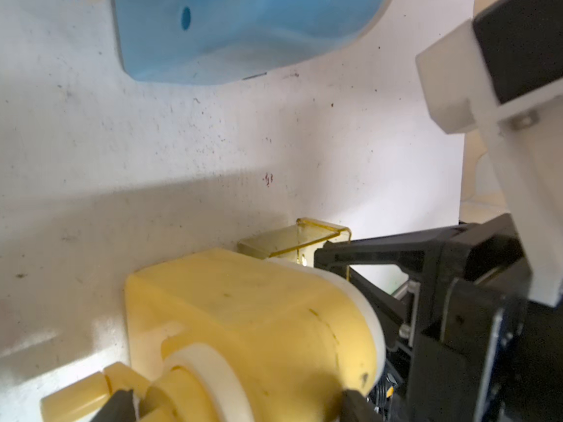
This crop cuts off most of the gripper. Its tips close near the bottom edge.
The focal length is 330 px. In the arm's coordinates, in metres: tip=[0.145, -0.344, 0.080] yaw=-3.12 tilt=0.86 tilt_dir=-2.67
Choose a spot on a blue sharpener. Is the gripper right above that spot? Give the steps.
Blue sharpener: at (253, 4)
Where the gripper would land: (238, 407)
Error right in the image ~ -0.002 m
Error up in the image ~ 0.099 m
Image right, in the arm's axes = (cos(yaw), sin(yaw)) = (cos(-3.12), sin(-3.12)) = (-1.000, -0.022)
Image up, in the arm's axes = (-sin(yaw), cos(yaw)) = (0.022, -1.000)
Move = error right * image right + error up * image up = -0.002 * (-1.000, -0.022) + 0.099 * (0.022, -1.000) = (0.004, -0.099) m
Goal = tip + move = (0.145, -0.344) + (0.004, -0.099) = (0.149, -0.443) m
Distance to move = sqrt(0.004**2 + (-0.099)**2) = 0.099 m
Lined up (within 0.02 m)? 0.099 >= 0.02, so no
